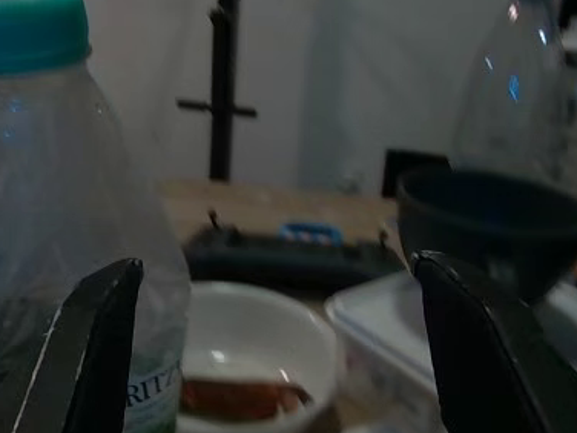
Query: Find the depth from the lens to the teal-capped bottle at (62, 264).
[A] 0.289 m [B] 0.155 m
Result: [B]
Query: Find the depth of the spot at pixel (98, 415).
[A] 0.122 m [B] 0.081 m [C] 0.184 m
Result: [B]
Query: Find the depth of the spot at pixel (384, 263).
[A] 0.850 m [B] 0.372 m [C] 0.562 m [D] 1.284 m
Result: [C]
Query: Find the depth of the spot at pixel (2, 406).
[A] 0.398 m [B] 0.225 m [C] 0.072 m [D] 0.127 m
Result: [C]
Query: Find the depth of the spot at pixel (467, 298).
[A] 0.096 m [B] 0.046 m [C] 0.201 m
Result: [A]
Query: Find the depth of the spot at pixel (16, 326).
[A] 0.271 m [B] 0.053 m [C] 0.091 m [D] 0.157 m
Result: [D]
